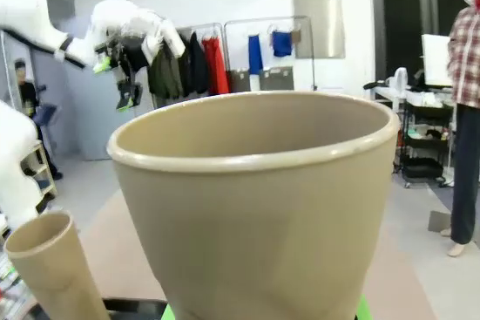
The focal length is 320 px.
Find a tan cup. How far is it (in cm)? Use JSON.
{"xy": [255, 192], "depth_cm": 5.8}
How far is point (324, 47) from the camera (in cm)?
339.6
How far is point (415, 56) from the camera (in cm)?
347.5
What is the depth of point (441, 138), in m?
2.27
